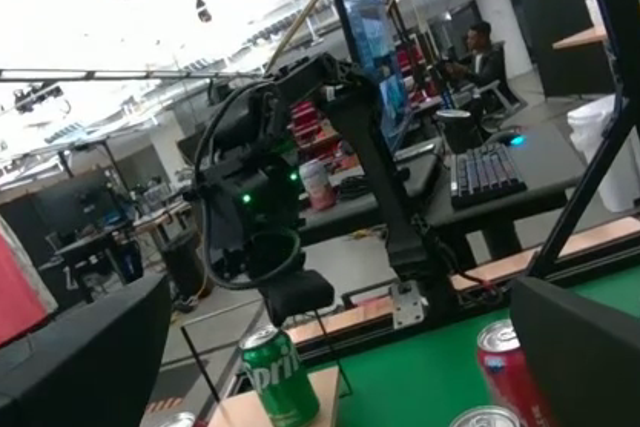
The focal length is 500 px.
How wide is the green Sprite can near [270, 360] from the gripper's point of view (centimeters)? Probably around 6.2 cm.
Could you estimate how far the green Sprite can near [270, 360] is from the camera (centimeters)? Approximately 60.1 cm.
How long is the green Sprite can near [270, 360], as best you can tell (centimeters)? It's 12.9 cm long.
